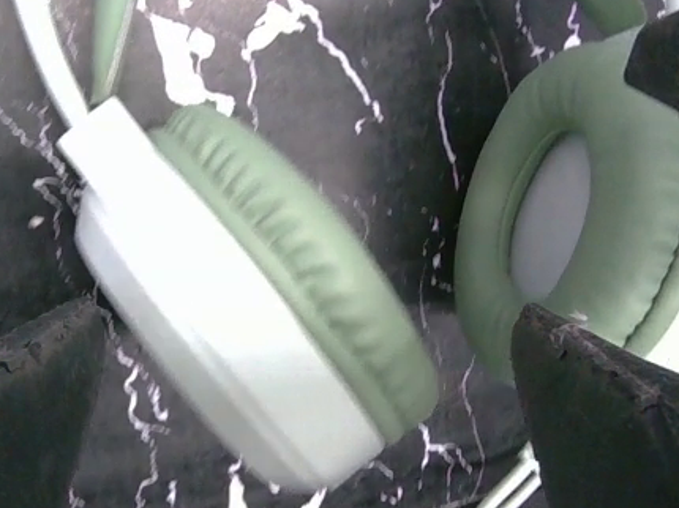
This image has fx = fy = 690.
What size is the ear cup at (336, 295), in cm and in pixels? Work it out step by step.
True size: about 8.8 cm
Edge pixels: (189, 108), (428, 411)
Size in pixels = sqrt((428 - 189)^2 + (411 - 108)^2) = 386 px
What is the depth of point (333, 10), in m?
0.220
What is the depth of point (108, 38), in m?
0.174
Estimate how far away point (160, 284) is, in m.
0.132
